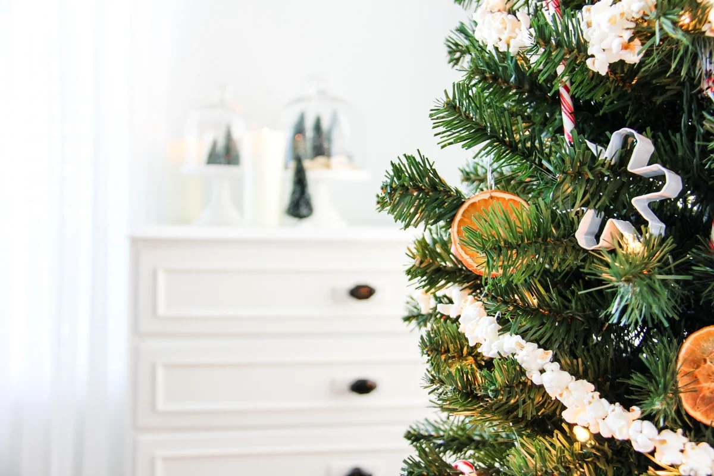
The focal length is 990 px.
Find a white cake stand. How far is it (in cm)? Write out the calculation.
Pixel: (323, 197)
Edges: (313, 227), (340, 169)
Span in the image = √((340 − 313)² + (227 − 169)²) = 64 px
Actual span ≈ 11.5 cm
Depth = focal length × actual span ÷ span in the image = 990 × 11.5 ÷ 64 = 177.9 cm
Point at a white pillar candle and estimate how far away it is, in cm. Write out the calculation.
Pixel: (263, 176)
Edges: (262, 225), (265, 128)
Span in the image = √((265 − 262)² + (225 − 128)²) = 97 px
Actual span ≈ 17.3 cm
Depth = focal length × actual span ÷ span in the image = 990 × 17.3 ÷ 97 = 176.6 cm
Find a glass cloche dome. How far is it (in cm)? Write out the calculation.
Pixel: (320, 131)
Edges: (311, 81), (333, 168)
Span in the image = √((333 − 311)² + (168 − 81)²) = 90 px
Actual span ≈ 16.6 cm
Depth = focal length × actual span ÷ span in the image = 990 × 16.6 ÷ 90 = 182.6 cm
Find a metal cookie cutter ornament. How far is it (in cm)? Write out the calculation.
Pixel: (636, 202)
Edges: (601, 249), (651, 140)
Span in the image = √((651 − 601)² + (249 − 140)²) = 120 px
Actual span ≈ 10.6 cm
Depth = focal length × actual span ÷ span in the image = 990 × 10.6 ÷ 120 = 87.5 cm
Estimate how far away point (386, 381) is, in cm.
161.7
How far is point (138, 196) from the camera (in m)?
1.855
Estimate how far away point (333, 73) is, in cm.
197.2
